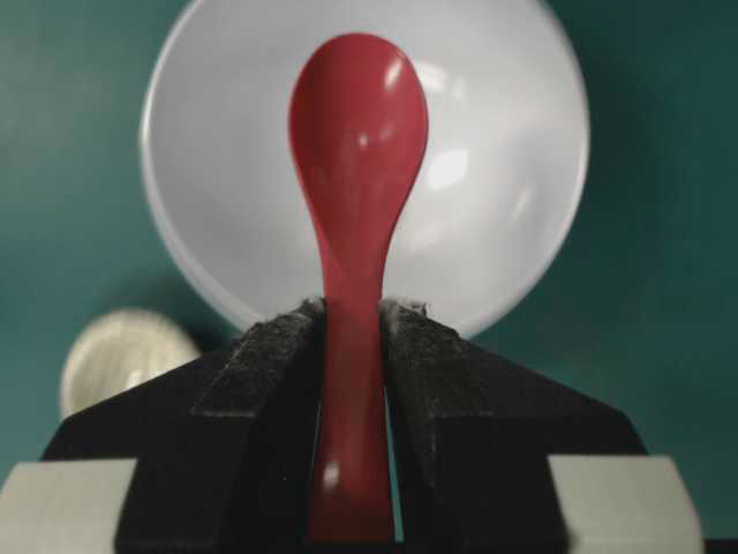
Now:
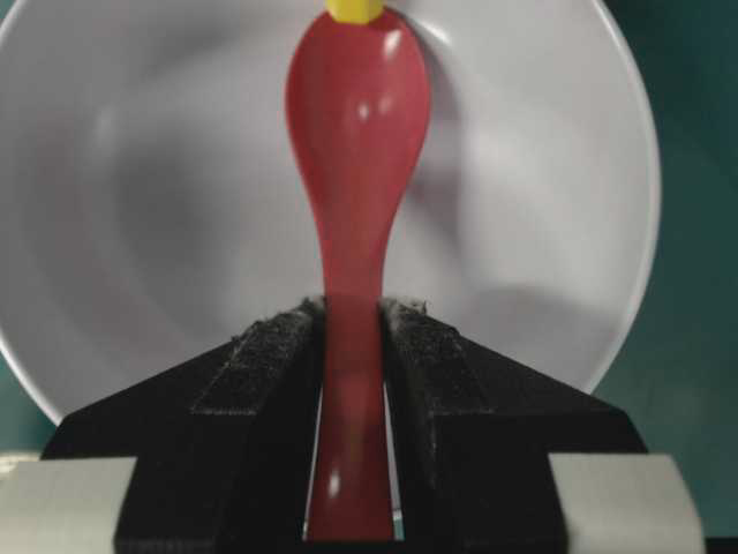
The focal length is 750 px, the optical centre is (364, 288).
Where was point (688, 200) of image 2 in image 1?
[657, 139]
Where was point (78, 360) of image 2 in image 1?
[204, 210]
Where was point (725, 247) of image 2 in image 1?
[686, 176]
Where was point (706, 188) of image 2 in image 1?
[669, 131]
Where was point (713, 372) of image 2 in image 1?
[681, 277]
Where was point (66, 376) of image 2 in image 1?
[195, 217]
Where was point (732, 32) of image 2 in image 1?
[682, 20]
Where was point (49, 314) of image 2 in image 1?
[188, 169]
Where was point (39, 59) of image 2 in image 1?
out of view
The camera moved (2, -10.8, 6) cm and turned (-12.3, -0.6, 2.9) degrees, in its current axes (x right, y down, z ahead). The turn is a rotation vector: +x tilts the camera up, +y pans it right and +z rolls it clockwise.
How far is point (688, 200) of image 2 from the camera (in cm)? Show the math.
Match in image 1: (657, 139)
Lens distortion: small
Without the rotation = (657, 139) rotated by (12.3, 0.6, -2.9) degrees = (675, -56)
Shift in y = -56 - 200 = -256 px
Pixels from centre = -56 - 288 = -344 px
Depth = (focal length * move down - pixels from centre * move ahead) / shift = (750 * (-10.8) - (-344) * 6) / (-256) = (-8100 - (-2064)) / (-256) = -6036 / (-256) = 23.6 cm
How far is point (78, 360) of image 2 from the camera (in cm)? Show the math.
Match in image 1: (204, 210)
Lens distortion: small
Without the rotation = (204, 210) rotated by (12.3, 0.6, -2.9) degrees = (197, 50)
Shift in y = 50 - 360 = -310 px
Pixels from centre = 50 - 288 = -238 px
Depth = (focal length * move down - pixels from centre * move ahead) / shift = (750 * (-10.8) - (-238) * 6) / (-310) = (-8100 - (-1428)) / (-310) = -6672 / (-310) = 21.5 cm
